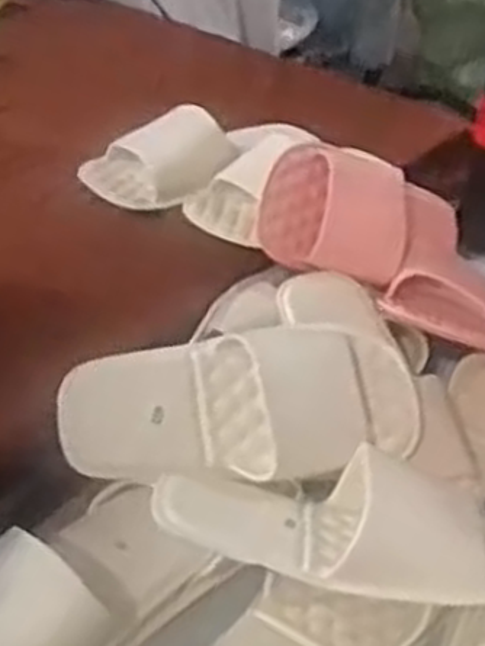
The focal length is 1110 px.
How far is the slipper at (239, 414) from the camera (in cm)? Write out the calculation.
Opposite edges: (57, 403), (421, 403)
Real size across the line of sight ≈ 23.5 cm
Apparent size = 421 - 57 = 364 px
Depth = focal length * real size / apparent size = 1110 * 23.5 / 364 = 71.7 cm
